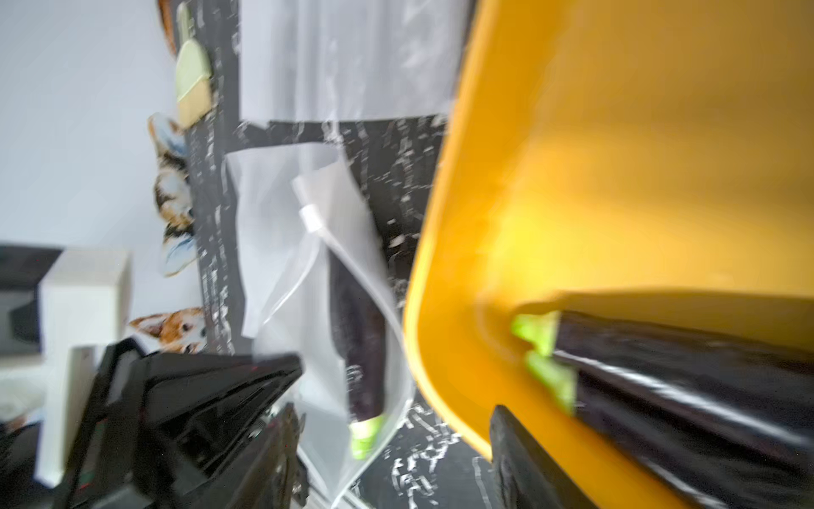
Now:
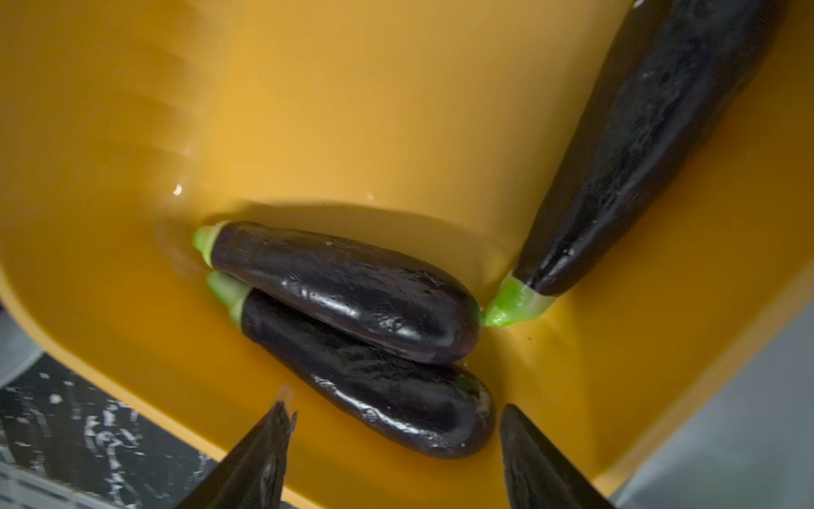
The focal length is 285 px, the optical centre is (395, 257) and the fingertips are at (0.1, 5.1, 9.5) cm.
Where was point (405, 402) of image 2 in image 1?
out of view
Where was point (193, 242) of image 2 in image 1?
[515, 329]
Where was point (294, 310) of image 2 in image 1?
[660, 410]
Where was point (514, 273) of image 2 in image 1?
out of view
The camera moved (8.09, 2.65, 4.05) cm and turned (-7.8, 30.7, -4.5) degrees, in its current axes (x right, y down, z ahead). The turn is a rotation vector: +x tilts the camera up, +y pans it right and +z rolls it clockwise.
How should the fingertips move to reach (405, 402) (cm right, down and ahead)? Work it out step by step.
Match in image 1: out of view, so can't triangulate
Depth by eye ≈ 12.5 cm
Right of the camera ≈ 0.5 cm
Down from the camera ≈ 5.9 cm
From the fingertips = (right, down, depth) − fingertips = (0.5, 5.9, 12.5) − (0.1, 5.1, 9.5) = (0.4, 0.8, 3.0) cm
Would the fingertips close on that exact spot? no
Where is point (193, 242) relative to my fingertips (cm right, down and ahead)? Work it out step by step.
Match in image 1: (515, 329)
Lens distortion: small
Without the rotation = (515, 329) rotated by (7.8, -30.7, 4.5) degrees = (351, 287)
Parallax in x = 351 − 193 = 158 px
Pixels from centre = 351 − 395 = -44 px
Depth = (focal length × move right − pixels from centre × move ahead) ÷ parallax = (285 × 8.09 − (-44) × 4.05) ÷ 158 = (2305.65 − (-178.2)) ÷ 158 = 2483.85 ÷ 158 = 15.7 cm
Right of the camera = (x − centre x) × depth ÷ focal length = (193 − 395) × 15.7 ÷ 285 = -11.1 cm
Down from the camera = (y − centre y) × depth ÷ focal length = (242 − 257) × 15.7 ÷ 285 = -0.8 cm
From the fingertips = (right, down, depth) − fingertips = (-11.1, -0.8, 15.7) − (0.1, 5.1, 9.5) = (-11.2, -5.9, 6.2) cm
Would the fingertips close on that exact spot? no
